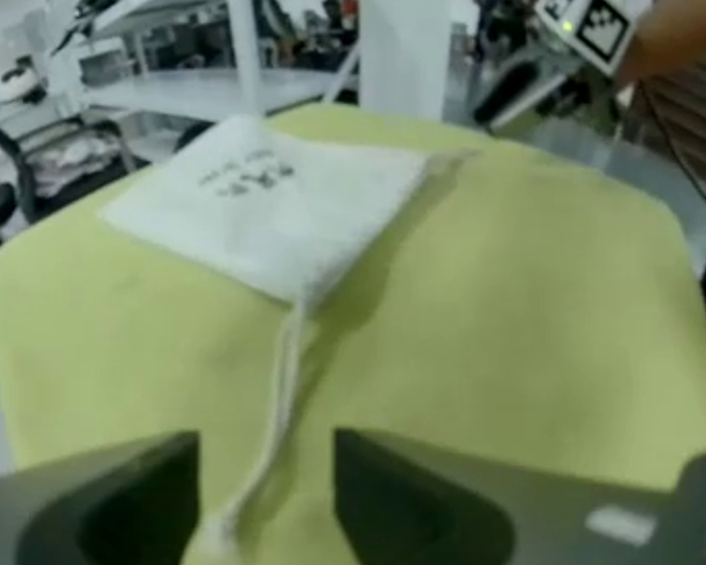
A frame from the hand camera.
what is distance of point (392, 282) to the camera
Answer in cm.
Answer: 21.9 centimetres
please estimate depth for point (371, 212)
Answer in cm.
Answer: 26.4 centimetres
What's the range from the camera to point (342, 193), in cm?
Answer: 28.4 centimetres
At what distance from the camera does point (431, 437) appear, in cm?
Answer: 14.7 centimetres
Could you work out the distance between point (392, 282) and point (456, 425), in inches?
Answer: 4.0 inches
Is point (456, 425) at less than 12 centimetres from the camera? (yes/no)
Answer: no
